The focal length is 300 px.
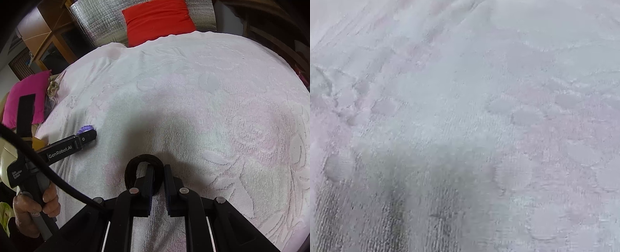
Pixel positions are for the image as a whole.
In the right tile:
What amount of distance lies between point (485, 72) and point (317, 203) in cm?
14.5

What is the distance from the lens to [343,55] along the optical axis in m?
0.299

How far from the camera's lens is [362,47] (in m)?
0.304

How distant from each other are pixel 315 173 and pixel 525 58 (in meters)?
0.175

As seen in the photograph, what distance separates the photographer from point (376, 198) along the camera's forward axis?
0.150 m

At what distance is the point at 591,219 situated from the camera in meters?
0.122

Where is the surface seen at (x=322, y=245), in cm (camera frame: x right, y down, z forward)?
(-7.8, 5.5, 13.5)

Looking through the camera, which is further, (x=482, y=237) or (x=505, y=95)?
(x=505, y=95)

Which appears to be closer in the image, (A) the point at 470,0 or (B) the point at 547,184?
(B) the point at 547,184

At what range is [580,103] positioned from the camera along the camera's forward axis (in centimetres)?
18.4

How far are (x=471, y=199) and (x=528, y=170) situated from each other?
1.31 inches

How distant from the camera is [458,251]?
12.2 cm

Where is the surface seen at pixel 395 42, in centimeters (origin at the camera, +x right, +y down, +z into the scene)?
(-7.4, -8.9, 29.4)

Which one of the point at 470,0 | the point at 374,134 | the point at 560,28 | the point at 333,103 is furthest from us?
the point at 470,0

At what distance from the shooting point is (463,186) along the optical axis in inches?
5.76

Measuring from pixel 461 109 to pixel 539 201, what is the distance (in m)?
0.082

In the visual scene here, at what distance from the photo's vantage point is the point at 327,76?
263 mm

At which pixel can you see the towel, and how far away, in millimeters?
(539, 102), 187 millimeters
